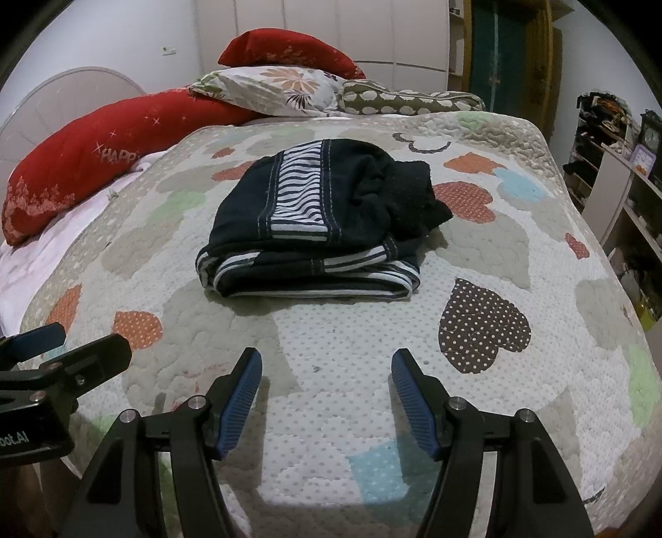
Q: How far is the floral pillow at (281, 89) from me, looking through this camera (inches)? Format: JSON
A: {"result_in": 20.4}
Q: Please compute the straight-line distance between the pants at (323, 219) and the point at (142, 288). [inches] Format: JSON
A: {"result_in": 6.7}
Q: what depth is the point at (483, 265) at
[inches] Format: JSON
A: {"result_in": 7.1}
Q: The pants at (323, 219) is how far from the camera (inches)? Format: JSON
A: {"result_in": 6.0}
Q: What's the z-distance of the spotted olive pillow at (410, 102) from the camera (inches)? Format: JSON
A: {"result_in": 20.2}
